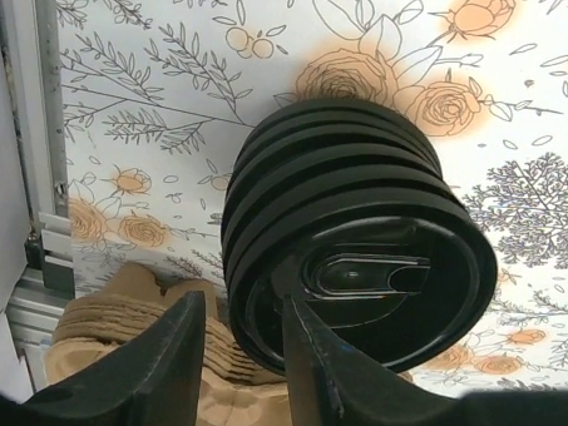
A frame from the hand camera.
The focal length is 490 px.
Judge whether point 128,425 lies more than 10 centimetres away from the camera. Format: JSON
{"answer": false}

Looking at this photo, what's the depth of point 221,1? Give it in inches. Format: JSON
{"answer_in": 7.3}

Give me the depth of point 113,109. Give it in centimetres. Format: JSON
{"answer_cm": 22.3}

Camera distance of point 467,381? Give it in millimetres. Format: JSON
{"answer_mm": 370}

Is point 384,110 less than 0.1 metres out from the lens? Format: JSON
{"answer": false}

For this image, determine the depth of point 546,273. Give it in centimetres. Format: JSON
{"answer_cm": 27.5}

